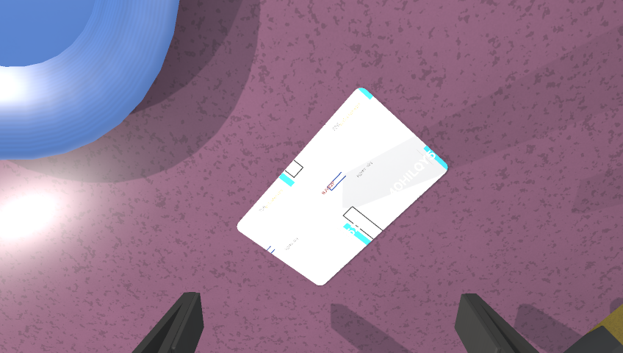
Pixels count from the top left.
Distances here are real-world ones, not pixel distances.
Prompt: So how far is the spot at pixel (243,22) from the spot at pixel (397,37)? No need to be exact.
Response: 6 centimeters

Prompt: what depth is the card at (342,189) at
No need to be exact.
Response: 15 centimeters

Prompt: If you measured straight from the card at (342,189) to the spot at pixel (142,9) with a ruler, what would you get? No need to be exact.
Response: 10 centimeters

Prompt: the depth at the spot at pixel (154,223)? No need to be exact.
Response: 16 centimeters

